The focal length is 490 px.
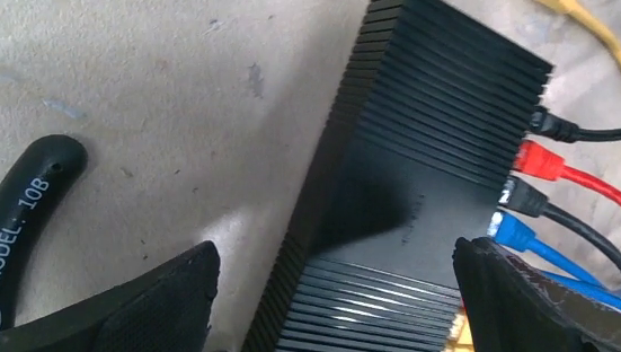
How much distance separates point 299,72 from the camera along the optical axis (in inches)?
6.37

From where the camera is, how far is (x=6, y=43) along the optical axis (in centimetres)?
12.3

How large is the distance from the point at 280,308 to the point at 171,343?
0.165 ft

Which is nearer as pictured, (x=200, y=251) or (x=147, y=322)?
(x=147, y=322)

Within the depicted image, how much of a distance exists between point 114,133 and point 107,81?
0.014m

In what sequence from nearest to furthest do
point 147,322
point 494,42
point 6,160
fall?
1. point 147,322
2. point 6,160
3. point 494,42

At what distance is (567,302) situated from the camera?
0.091m

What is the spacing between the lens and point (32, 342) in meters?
0.077

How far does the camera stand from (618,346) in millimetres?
66

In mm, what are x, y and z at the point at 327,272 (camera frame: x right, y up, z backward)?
(6, -30, -153)

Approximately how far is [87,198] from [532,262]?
0.635 feet

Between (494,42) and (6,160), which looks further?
(494,42)

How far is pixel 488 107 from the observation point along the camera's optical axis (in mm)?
159

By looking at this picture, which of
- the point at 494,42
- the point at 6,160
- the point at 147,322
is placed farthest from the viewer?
the point at 494,42

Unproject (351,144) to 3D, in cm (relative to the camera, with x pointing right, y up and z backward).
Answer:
(1.3, 0.9, -14.8)

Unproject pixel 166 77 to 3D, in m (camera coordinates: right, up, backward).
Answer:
(-0.040, 0.028, -0.143)

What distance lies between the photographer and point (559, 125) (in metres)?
0.186

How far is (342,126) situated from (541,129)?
86 mm

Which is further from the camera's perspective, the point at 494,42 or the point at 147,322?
the point at 494,42

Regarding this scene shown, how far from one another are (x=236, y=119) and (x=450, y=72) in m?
0.070

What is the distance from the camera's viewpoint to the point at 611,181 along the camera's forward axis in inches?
11.15

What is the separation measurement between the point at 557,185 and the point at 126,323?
237mm

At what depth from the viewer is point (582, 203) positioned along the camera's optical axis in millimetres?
273
